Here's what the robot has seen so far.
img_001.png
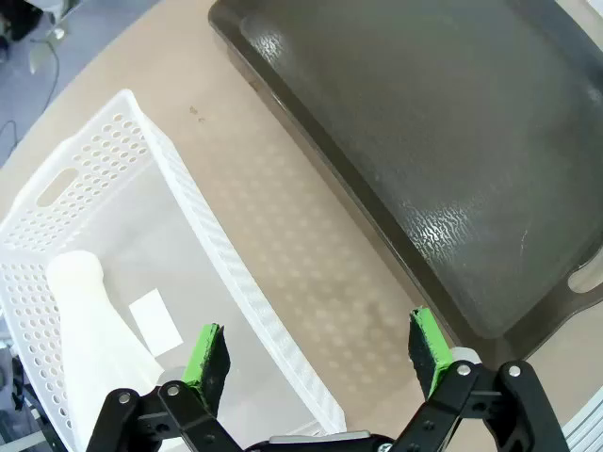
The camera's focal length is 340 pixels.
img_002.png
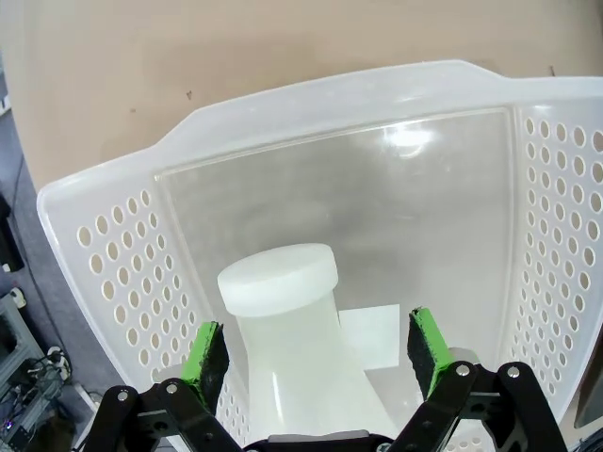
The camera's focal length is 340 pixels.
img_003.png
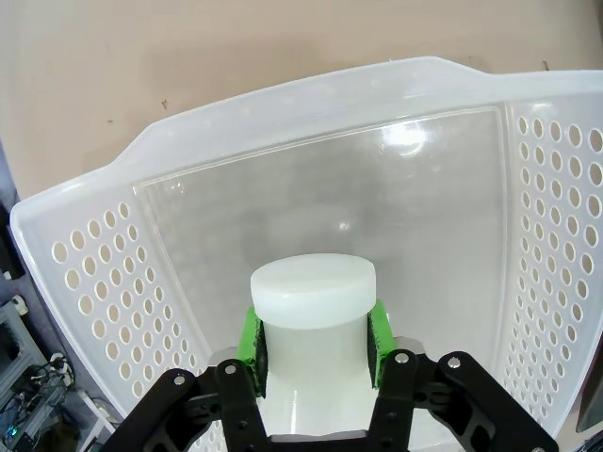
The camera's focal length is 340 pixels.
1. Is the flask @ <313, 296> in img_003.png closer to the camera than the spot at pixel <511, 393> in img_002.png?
no
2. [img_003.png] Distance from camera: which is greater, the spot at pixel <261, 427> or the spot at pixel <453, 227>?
the spot at pixel <453, 227>
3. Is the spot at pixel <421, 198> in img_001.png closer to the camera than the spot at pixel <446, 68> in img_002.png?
no
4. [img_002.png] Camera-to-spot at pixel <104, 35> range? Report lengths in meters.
0.138 m
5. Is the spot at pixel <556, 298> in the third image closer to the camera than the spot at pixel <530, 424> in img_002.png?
no
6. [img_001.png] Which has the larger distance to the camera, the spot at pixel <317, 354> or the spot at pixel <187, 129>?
the spot at pixel <187, 129>
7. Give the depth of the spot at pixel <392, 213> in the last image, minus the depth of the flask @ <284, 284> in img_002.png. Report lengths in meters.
0.028 m
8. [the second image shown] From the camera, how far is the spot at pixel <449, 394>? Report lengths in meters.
0.084 m
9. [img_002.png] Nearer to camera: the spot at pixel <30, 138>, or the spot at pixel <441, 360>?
the spot at pixel <441, 360>
